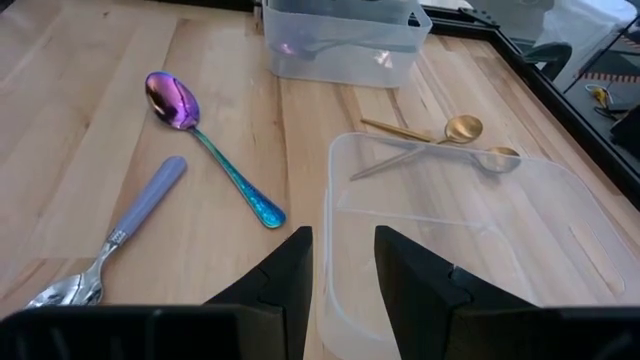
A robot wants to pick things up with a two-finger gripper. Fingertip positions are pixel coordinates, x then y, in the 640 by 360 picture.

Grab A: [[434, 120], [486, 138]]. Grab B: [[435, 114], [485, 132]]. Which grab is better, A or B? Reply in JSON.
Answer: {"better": "A", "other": "slips"}

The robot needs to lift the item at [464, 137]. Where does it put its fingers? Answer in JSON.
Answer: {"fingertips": [[428, 118], [493, 145]]}

